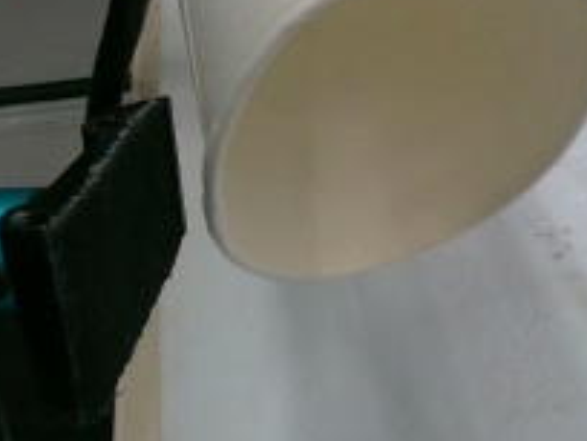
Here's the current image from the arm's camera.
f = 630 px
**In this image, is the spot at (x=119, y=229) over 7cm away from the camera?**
yes

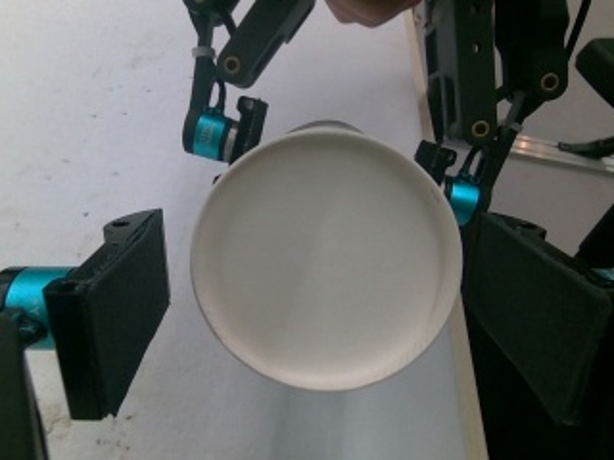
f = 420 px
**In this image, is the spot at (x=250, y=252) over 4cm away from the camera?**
yes

